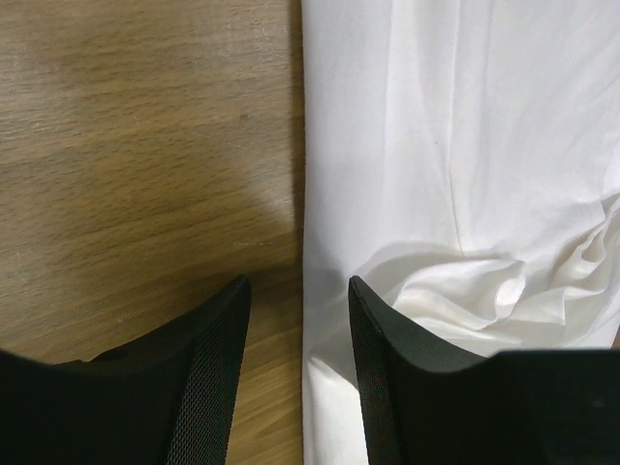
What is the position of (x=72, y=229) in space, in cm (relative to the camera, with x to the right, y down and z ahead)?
(-7.7, -0.3, 12.0)

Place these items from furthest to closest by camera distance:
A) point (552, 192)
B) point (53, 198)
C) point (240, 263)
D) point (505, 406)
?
point (552, 192) > point (240, 263) > point (53, 198) > point (505, 406)

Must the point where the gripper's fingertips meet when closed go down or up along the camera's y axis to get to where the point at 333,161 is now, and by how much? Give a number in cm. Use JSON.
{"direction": "up", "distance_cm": 4.8}

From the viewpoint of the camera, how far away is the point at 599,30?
0.181 meters

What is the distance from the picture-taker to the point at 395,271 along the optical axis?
17.8 centimetres

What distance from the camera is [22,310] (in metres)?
0.122

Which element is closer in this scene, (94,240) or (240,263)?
(94,240)

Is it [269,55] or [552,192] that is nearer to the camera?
[269,55]

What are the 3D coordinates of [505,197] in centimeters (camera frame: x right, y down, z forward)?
(9.8, -2.0, 19.2)

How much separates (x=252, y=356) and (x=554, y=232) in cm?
17.9

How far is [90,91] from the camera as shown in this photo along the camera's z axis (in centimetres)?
10.9

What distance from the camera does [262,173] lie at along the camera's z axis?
0.140 meters

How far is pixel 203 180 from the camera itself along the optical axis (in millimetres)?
132

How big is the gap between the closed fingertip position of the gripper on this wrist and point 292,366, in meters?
0.052

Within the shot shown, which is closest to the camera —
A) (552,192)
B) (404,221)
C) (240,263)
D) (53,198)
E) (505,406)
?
(505,406)

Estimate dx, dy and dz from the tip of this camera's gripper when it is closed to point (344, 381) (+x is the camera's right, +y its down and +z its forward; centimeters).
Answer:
(2.1, 4.9, 2.9)

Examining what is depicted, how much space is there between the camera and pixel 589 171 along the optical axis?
0.211m

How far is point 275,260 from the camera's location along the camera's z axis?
0.156m

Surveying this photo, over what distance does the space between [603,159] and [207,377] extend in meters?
0.237

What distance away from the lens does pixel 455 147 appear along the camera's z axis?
0.172 meters

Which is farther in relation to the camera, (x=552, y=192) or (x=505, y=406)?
(x=552, y=192)

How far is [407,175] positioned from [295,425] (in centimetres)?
13.7

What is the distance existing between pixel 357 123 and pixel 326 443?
0.153 metres

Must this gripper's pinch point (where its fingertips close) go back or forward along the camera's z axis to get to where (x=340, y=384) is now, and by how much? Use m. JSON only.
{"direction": "forward", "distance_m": 0.029}

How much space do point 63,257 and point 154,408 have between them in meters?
0.082

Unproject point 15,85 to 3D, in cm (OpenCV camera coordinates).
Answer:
(-8.1, -4.1, 10.2)

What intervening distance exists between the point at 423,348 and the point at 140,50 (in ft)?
0.369
